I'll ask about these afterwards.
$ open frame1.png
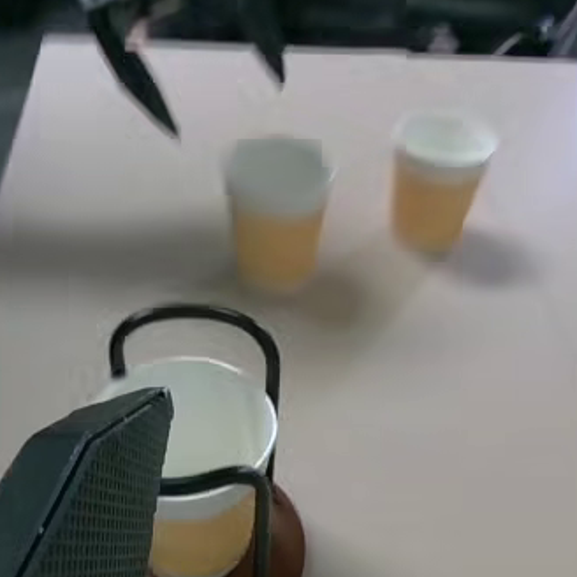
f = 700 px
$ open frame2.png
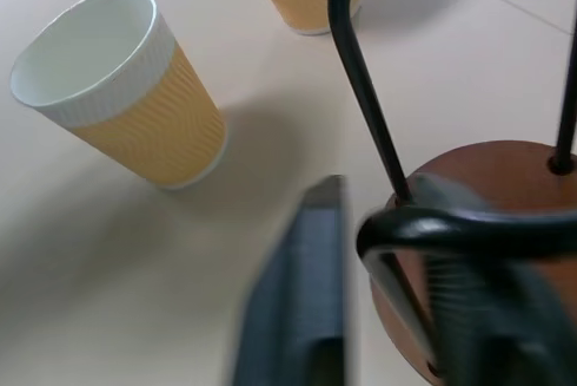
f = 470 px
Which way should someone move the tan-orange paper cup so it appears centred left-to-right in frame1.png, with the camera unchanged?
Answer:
Left.
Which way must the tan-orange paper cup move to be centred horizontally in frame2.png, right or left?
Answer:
Right.
